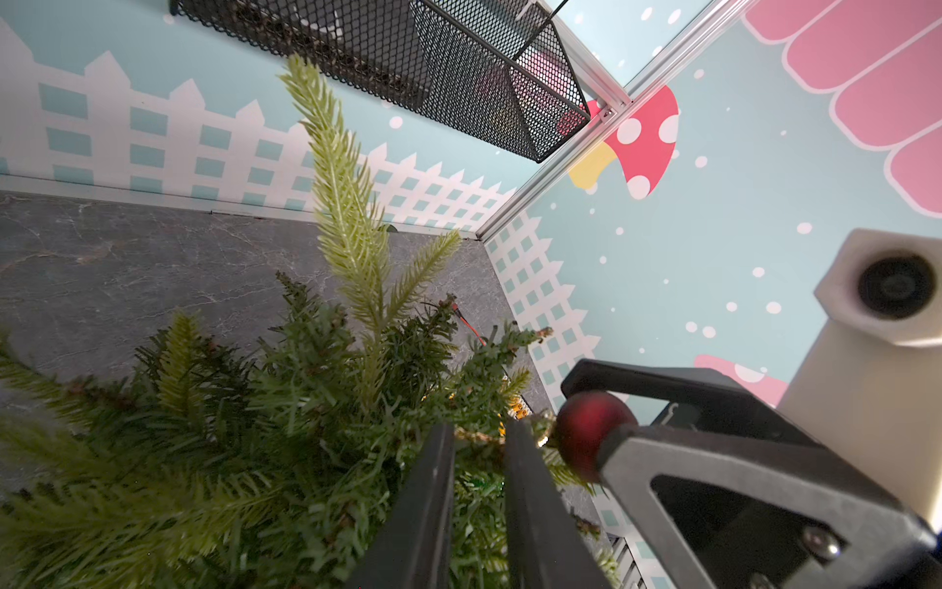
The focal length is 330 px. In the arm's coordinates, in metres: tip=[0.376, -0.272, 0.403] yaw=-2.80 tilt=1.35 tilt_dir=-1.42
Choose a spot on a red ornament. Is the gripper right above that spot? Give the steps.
Red ornament: at (587, 433)
Where the gripper would land: (474, 472)
Error right in the image ≈ 0.026 m
Error up in the image ≈ 0.011 m
Image right, in the arm's axes = (cos(yaw), sin(yaw)) = (cos(-2.80), sin(-2.80)) = (-0.942, -0.335)
Image up, in the arm's axes = (-sin(yaw), cos(yaw)) = (0.335, -0.942)
Move = error right × image right + error up × image up = 0.026 × (-0.942, -0.335) + 0.011 × (0.335, -0.942) = (-0.021, -0.019) m
New position = tip + move = (0.376, -0.272) + (-0.021, -0.019) = (0.355, -0.291) m
Length of the move = √((-0.021)² + (-0.019)²) = 0.028 m
Lined up (within 0.02 m)? 0.028 ≥ 0.02, so no
